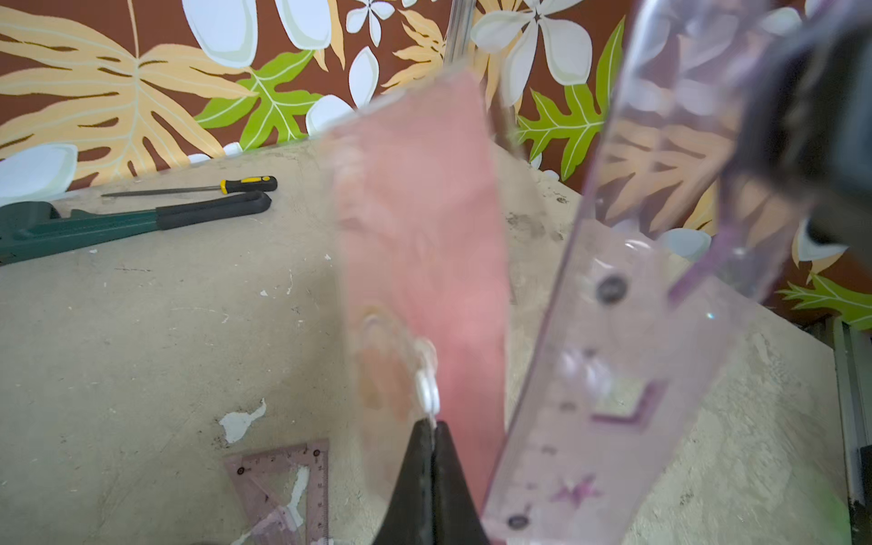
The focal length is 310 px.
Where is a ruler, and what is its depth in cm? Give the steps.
Pixel: (255, 472)
Edge pixels: (237, 492), (327, 492)
Size in the image = 327 - 237 = 90 px
Actual size: about 5.6 cm
Depth = focal length * actual size / size in the image = 310 * 5.6 / 90 = 19.3 cm
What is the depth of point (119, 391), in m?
0.219
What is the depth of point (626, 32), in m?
0.453
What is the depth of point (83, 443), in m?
0.197
